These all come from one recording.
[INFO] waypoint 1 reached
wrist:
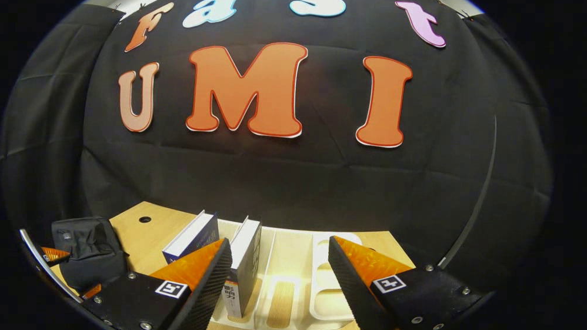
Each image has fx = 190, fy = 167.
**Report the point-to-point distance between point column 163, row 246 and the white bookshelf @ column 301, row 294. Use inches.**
approx. 17.1 inches

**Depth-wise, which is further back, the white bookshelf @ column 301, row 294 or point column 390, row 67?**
point column 390, row 67

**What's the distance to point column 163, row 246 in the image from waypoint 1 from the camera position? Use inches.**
approx. 17.1 inches

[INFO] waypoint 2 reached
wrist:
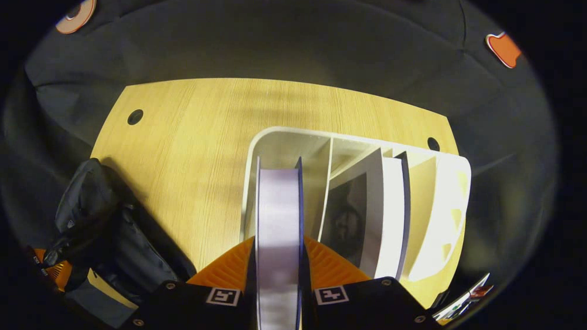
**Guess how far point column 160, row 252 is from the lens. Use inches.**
approx. 9.6 inches

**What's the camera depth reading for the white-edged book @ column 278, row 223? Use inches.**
approx. 5.2 inches

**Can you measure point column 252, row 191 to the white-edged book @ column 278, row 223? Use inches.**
approx. 3.2 inches

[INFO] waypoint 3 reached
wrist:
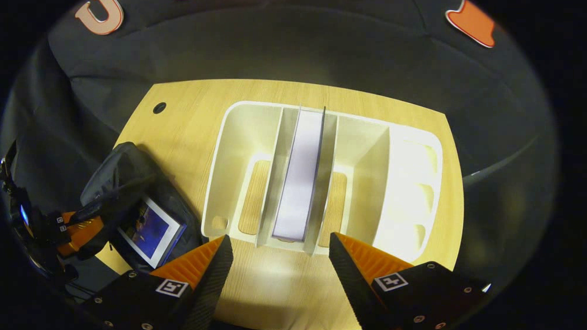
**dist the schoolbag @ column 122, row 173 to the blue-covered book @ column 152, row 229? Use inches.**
approx. 6.8 inches

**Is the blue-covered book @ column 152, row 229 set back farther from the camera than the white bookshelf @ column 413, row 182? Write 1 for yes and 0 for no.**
1

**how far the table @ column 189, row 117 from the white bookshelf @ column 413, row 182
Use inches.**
approx. 22.5 inches

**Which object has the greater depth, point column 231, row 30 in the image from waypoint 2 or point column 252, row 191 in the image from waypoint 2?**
point column 231, row 30 in the image from waypoint 2

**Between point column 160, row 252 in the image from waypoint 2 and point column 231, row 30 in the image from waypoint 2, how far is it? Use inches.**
approx. 18.3 inches

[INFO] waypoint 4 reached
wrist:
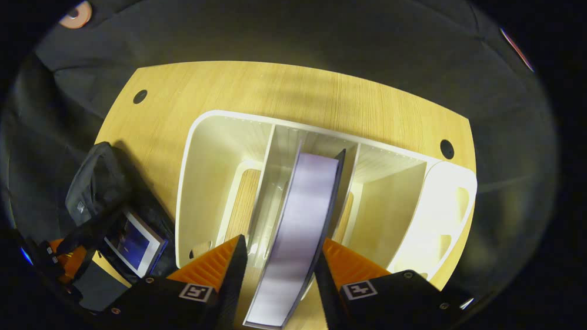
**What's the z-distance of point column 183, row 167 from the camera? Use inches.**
approx. 6.9 inches

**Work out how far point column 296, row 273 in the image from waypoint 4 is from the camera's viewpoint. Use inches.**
approx. 4.0 inches

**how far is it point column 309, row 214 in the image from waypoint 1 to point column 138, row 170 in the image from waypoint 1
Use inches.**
approx. 28.5 inches

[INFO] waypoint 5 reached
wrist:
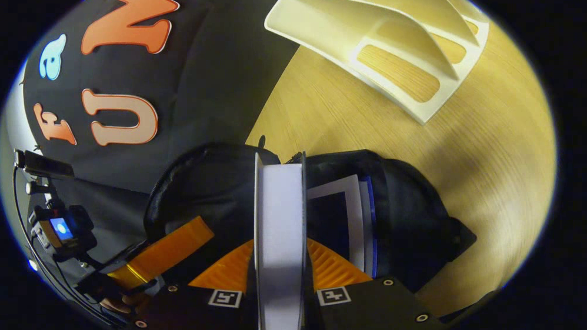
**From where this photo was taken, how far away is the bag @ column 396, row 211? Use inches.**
approx. 7.9 inches

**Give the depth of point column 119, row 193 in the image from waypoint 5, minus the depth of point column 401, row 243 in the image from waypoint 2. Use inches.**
19.3 inches

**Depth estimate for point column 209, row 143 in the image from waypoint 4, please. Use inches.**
approx. 8.2 inches

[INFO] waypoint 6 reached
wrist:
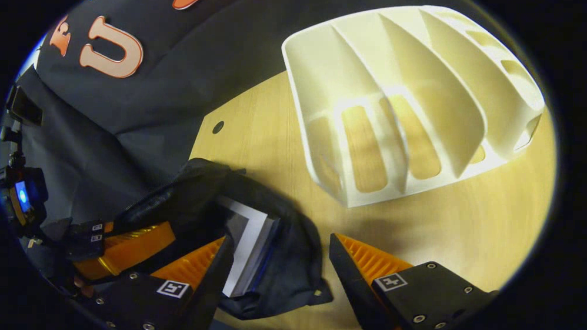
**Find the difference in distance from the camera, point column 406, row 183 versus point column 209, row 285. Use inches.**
approx. 5.6 inches

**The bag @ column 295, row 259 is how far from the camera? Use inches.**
approx. 9.3 inches

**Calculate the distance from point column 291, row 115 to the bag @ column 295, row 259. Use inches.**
approx. 13.1 inches

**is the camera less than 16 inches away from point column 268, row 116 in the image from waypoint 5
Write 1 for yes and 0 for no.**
0

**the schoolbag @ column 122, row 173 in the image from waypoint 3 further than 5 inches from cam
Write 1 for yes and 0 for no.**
1

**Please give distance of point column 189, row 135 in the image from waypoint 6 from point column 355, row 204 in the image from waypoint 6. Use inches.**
approx. 32.5 inches

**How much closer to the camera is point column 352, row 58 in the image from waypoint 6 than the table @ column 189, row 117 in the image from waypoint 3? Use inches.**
9.4 inches

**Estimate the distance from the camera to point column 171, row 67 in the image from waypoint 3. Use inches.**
approx. 17.2 inches

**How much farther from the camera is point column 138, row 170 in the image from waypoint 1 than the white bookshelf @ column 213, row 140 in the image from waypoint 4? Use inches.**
15.6 inches

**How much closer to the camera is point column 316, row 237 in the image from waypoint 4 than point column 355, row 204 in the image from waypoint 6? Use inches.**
5.5 inches

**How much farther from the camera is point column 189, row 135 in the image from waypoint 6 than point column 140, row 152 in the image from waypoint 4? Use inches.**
17.3 inches

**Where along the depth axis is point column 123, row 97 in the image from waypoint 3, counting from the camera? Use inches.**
approx. 22.1 inches

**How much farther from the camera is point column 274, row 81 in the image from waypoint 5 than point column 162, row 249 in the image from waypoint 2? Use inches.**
12.7 inches

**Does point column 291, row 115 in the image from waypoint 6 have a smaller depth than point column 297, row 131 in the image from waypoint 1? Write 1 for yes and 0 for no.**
1

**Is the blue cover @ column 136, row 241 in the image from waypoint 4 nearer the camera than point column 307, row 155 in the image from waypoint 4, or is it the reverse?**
point column 307, row 155 in the image from waypoint 4

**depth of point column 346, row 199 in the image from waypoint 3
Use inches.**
approx. 15.3 inches

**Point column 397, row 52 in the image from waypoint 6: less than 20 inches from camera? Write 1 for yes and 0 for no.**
1

